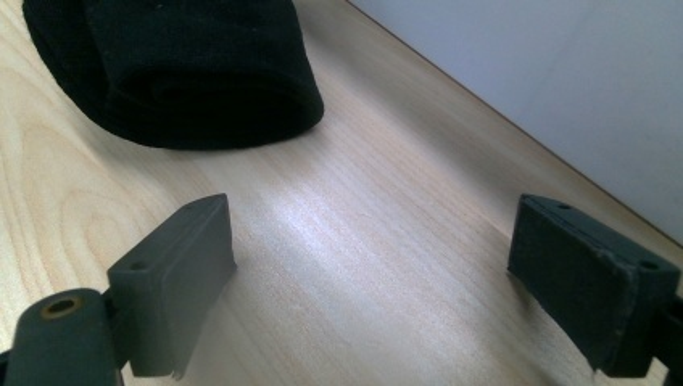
the surface at column 455, row 74 vs the surface at column 656, row 338 nearer: the surface at column 656, row 338
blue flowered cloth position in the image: not in view
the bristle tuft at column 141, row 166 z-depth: not in view
